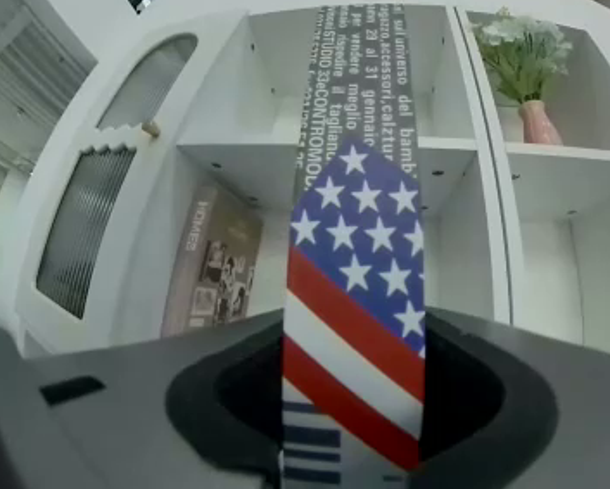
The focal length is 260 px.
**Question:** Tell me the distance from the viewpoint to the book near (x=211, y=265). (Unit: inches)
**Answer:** 15.4 inches

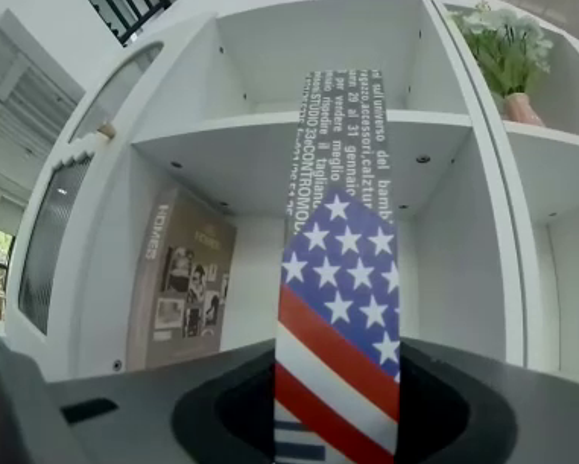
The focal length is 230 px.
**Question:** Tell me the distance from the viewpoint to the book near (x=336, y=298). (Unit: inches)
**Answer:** 3.2 inches

